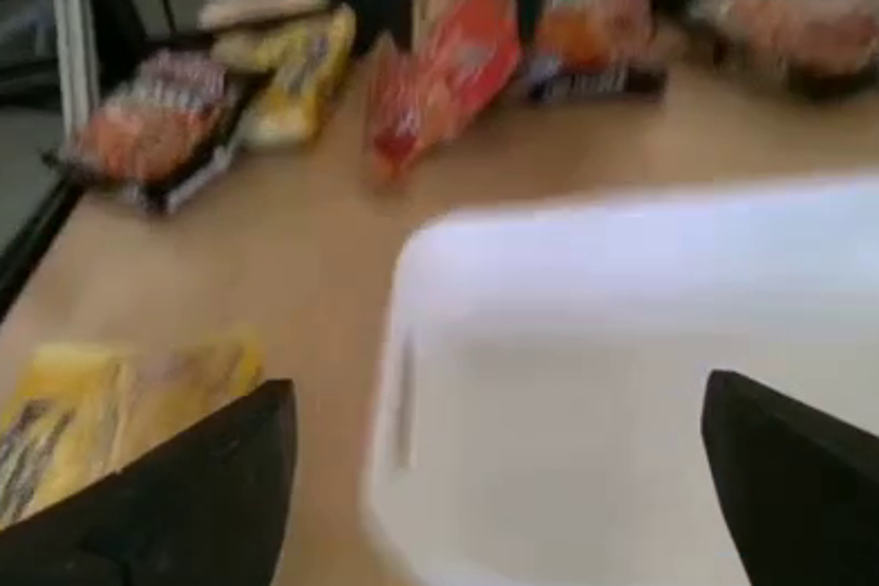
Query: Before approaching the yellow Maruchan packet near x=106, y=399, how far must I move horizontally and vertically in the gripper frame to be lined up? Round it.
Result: 13 cm to the left, 8 cm down
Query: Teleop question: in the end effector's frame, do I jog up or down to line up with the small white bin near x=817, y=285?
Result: down
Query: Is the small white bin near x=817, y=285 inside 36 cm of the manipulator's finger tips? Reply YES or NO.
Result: YES
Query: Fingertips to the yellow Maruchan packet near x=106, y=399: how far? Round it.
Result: approx. 22 cm
